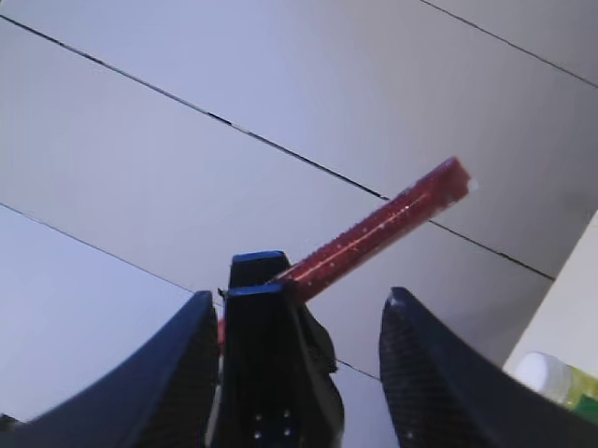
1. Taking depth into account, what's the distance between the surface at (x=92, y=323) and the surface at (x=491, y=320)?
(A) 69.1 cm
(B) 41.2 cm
(A)
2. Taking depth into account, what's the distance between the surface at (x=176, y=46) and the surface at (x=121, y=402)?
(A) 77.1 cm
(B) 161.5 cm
(A)
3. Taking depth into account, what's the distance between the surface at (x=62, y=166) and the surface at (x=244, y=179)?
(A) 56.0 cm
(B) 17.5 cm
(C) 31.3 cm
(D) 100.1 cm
(C)
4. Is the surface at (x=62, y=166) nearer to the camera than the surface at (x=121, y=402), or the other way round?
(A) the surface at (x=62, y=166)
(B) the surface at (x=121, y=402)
(B)
